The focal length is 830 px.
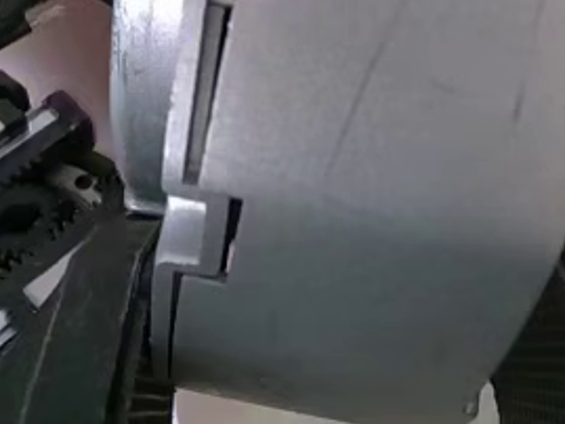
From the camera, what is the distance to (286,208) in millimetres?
66

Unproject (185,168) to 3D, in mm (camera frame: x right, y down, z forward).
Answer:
(-8, -4, 67)

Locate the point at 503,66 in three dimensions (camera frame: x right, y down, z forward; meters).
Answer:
(0.016, -0.011, 0.061)

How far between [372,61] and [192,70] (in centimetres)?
1.4

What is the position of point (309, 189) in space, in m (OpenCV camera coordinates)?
(0.002, -0.002, 0.065)

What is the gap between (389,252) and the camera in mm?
67

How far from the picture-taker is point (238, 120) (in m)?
0.07

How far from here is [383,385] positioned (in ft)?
0.25

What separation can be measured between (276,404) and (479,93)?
3.8cm

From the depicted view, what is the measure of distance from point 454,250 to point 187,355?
26 mm

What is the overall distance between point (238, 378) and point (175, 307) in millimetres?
10

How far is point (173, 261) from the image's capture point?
0.07 meters

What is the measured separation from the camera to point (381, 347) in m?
0.07

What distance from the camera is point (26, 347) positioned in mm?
69

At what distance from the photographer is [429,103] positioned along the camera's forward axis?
62 millimetres

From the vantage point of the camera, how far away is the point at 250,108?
0.06 metres
